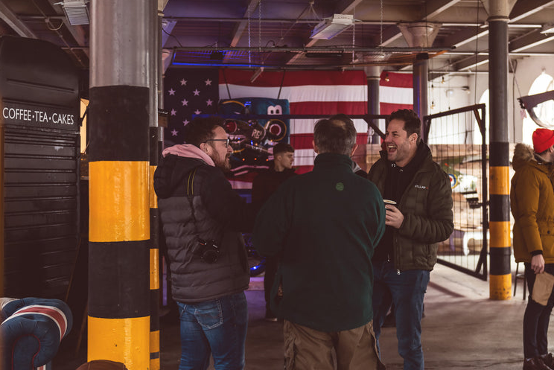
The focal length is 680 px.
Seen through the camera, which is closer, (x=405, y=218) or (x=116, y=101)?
(x=116, y=101)

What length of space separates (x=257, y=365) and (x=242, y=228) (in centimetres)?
267

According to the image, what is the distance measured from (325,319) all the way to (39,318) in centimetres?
133

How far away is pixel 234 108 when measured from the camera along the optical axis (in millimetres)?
15459

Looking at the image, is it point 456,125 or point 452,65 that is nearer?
point 452,65

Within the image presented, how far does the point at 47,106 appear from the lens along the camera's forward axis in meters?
6.06

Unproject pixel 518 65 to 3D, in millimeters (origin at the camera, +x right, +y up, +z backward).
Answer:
(6936, 3441, -19374)

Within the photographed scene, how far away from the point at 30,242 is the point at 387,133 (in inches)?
135

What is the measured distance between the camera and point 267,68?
16304 mm

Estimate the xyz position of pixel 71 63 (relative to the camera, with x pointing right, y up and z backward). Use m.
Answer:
(-1.88, 1.11, -6.29)

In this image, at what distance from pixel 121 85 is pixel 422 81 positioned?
455 inches

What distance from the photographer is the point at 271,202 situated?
2.90 metres

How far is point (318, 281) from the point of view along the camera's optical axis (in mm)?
2862

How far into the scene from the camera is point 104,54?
8.66 feet

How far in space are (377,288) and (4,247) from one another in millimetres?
3256

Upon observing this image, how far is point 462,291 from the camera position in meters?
9.24

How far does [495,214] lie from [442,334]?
257 centimetres

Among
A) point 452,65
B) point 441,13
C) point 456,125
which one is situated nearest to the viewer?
point 441,13

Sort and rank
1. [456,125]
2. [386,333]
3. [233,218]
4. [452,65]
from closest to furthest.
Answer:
[233,218] → [386,333] → [452,65] → [456,125]

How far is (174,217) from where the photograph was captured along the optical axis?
3.28 m

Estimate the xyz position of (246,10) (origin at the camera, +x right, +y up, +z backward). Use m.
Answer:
(-0.54, 3.09, -12.05)

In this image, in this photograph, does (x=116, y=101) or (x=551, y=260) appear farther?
(x=551, y=260)

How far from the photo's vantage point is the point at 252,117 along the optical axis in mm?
9230
